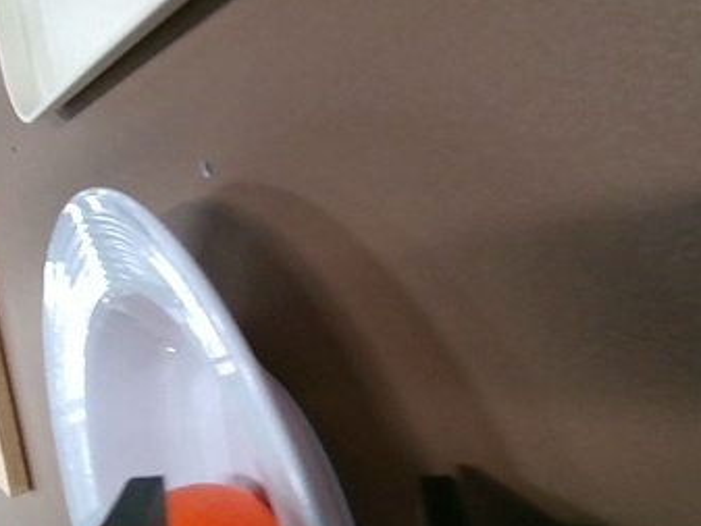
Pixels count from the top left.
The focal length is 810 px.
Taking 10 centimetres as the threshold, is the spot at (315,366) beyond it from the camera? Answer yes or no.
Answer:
yes
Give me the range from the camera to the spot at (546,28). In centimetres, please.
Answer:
12.4 centimetres
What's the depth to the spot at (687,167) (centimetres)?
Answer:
10.9 centimetres
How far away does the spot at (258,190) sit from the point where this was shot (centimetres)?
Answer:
21.4 centimetres
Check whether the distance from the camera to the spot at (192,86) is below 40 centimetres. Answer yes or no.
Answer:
yes
